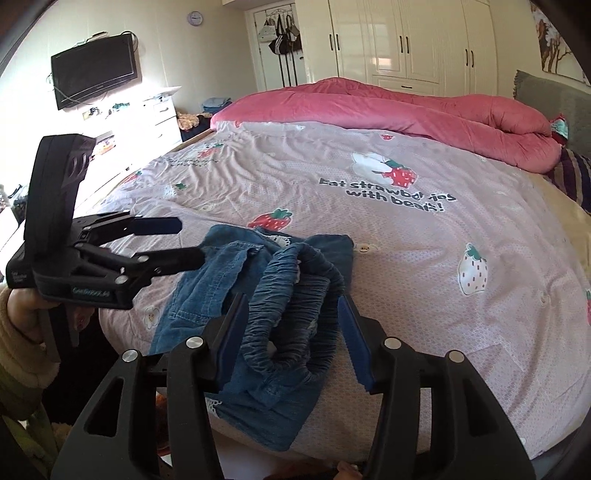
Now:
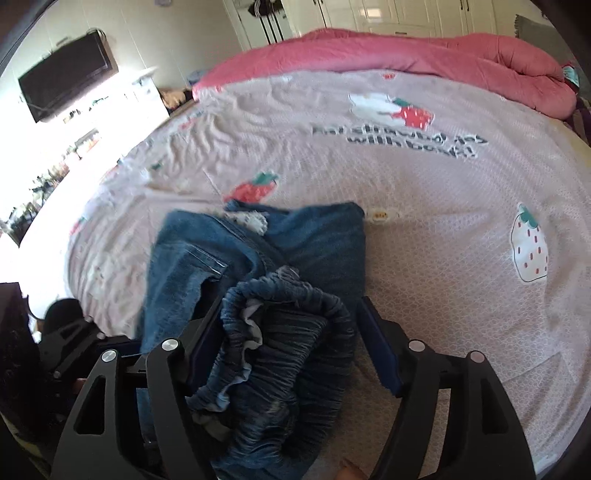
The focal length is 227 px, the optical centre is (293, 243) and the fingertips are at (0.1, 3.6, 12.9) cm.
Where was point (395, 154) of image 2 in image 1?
[381, 207]
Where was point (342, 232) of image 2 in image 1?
[340, 251]
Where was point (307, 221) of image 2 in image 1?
[318, 243]
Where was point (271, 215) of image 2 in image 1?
[292, 238]
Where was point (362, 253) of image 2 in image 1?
[350, 269]
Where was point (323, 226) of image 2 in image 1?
[328, 246]
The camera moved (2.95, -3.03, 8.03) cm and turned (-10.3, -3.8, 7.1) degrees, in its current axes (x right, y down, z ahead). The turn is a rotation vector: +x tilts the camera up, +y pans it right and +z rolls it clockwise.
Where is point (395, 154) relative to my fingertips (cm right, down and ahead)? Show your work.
In image 1: (381, 207)
Lens distortion: too large to triangulate
Estimated depth ≈ 23.3 cm
Right of the camera ≈ 12.0 cm
Down from the camera ≈ -10.4 cm
Offset = (right, down, depth) − fingertips = (12.0, -10.4, 23.3) − (0.1, 3.6, 12.9) = (11.9, -14.0, 10.4) cm
If I closed now, would that point be between the fingertips? no
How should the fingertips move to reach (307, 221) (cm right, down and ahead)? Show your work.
In image 1: (318, 243)
Lens distortion: small
Corrected for the turn = (318, 243) rotated by (10.3, 3.8, -7.1) degrees = (331, 197)
Disparity in x = 331 − 307 = 24 px
Pixels from centre = 331 − 293 = 38 px
Depth = (focal length × move right − pixels from centre × move ahead) ÷ disparity = (227 × 2.95 − 38 × 8.03) ÷ 24 = (669.65 − 305.14) ÷ 24 = 364.51 ÷ 24 = 15.2 cm
Right of the camera = (x − centre x) × depth ÷ focal length = (307 − 293) × 15.2 ÷ 227 = 0.9 cm
Down from the camera = (y − centre y) × depth ÷ focal length = (221 − 243) × 15.2 ÷ 227 = -1.5 cm
Offset = (right, down, depth) − fingertips = (0.9, -1.5, 15.2) − (0.1, 3.6, 12.9) = (0.8, -5.1, 2.3) cm
If I closed now, would that point be between the fingertips? no
